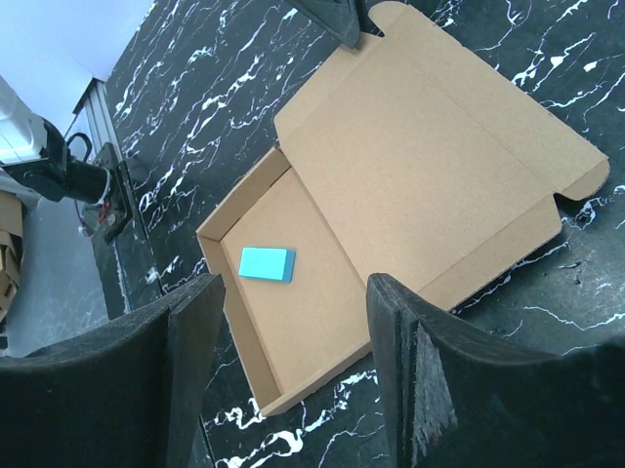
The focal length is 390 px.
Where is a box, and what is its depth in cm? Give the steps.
Location: (417, 171)
Endpoints: (244, 367), (503, 78)
Apparent span = √((503 - 244)² + (367 - 78)²) = 388 px
True span ≈ 29.9 cm
Depth = focal length · true span / apparent span = 390 · 29.9 / 388 = 30.1 cm
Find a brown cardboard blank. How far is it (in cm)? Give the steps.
Location: (433, 190)
Endpoints: (346, 253), (502, 78)
Apparent span = √((502 - 346)² + (253 - 78)²) = 234 px
True span ≈ 16.0 cm
Depth = focal length · true span / apparent span = 390 · 16.0 / 234 = 26.7 cm
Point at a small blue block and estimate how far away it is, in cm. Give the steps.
Location: (264, 263)
Endpoints: (265, 279), (268, 247)
Apparent span = √((268 - 265)² + (279 - 247)²) = 32 px
True span ≈ 3.0 cm
Depth = focal length · true span / apparent span = 390 · 3.0 / 32 = 36.6 cm
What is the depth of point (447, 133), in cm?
26.8
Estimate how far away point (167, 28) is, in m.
0.643
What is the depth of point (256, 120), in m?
0.442
